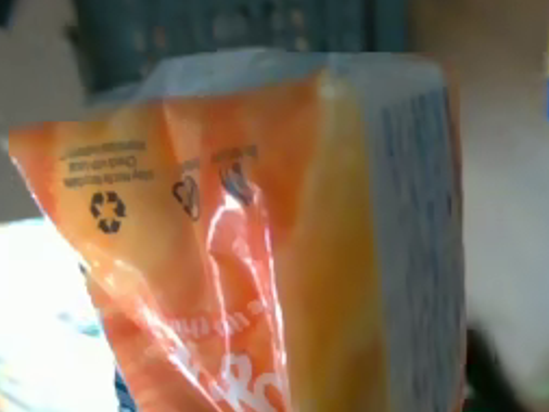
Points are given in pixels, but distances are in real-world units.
Input: How far apart, point to point, are the spot at (113, 295) and the spot at (354, 181)?
Output: ~3.9 centimeters
Input: Tell me the distance from the camera to the spot at (354, 181).
Output: ~6.8 centimeters
Input: Compared with the spot at (113, 295), is the spot at (545, 250) farther from the camera?
Output: yes
Input: how far is the spot at (443, 150) from the spot at (263, 404) in real life
Output: ~3.9 centimeters
Input: Which is further into the scene, the spot at (443, 61) or the spot at (263, 404)?
Output: the spot at (443, 61)
Input: The spot at (443, 150) — depth?
Output: ~8.8 centimeters
Input: What's the camera's distance to the spot at (198, 387)?
Output: ~8.9 centimeters
